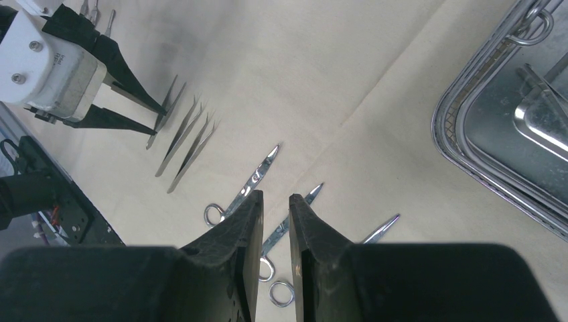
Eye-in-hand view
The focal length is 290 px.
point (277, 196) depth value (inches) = 11.4
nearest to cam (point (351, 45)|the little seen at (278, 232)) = point (351, 45)
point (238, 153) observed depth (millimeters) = 303
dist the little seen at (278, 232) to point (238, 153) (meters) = 0.091
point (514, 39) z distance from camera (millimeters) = 143
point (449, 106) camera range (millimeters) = 157
